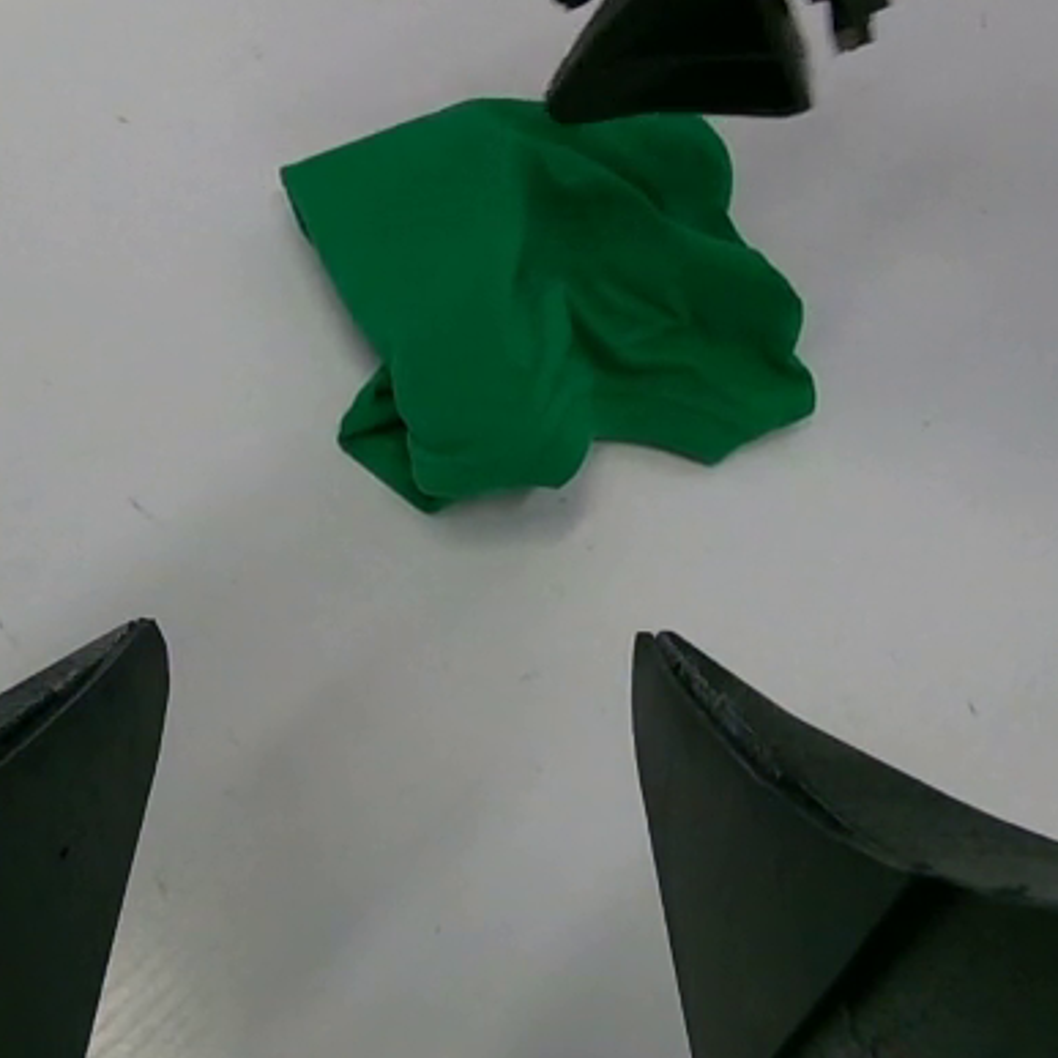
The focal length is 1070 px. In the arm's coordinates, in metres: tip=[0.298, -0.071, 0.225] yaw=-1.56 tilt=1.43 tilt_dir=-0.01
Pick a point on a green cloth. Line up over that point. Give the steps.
Green cloth: pixel (553, 282)
Going straight down, the gripper lands at: (314, 935)
Error right in the image ≈ 0.078 m
Error up in the image ≈ 0.253 m
Image right, in the arm's axes = (cos(yaw), sin(yaw)) = (cos(-1.56), sin(-1.56)) = (0.011, -1.000)
Image up, in the arm's axes = (-sin(yaw), cos(yaw)) = (1.000, 0.011)
Move = error right · image right + error up · image up = 0.078 · (0.011, -1.000) + 0.253 · (1.000, 0.011) = (0.254, -0.075) m
New position = tip + move = (0.298, -0.071) + (0.254, -0.075) = (0.552, -0.146) m
Length of the move = √(0.254² + (-0.075)²) = 0.265 m
Lined up already (within 0.02 m)? 0.265 ≥ 0.02, so no
